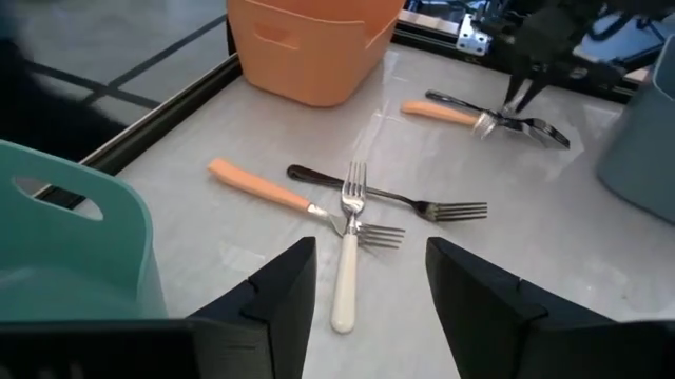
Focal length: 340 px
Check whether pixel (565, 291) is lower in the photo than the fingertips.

yep

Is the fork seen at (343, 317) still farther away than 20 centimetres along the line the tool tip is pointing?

nope

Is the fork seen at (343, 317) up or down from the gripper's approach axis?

down

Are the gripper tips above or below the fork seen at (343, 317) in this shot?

above

